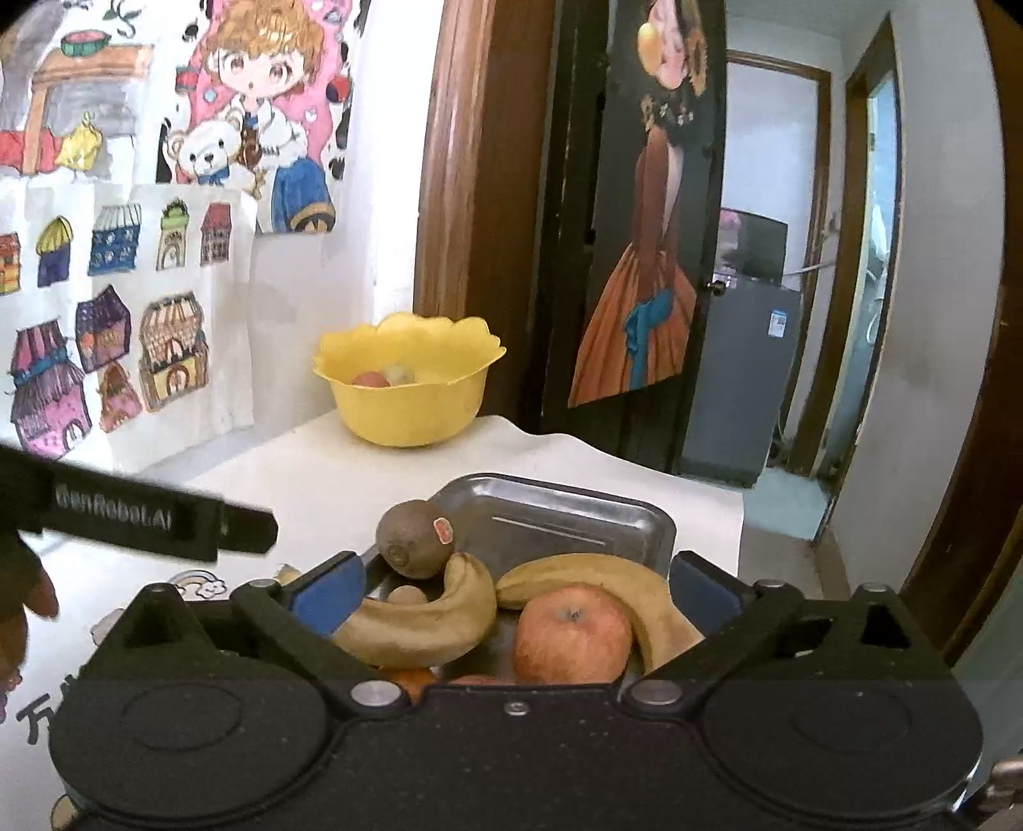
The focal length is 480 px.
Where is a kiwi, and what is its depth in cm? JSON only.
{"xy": [413, 537], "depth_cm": 30.0}
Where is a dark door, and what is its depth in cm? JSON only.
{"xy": [640, 224], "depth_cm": 91.3}
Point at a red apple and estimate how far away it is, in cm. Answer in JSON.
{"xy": [573, 636], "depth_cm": 21.7}
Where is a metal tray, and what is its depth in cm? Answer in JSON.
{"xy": [557, 512], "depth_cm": 40.6}
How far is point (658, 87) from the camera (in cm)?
80.9
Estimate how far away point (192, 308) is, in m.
0.361
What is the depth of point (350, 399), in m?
0.450
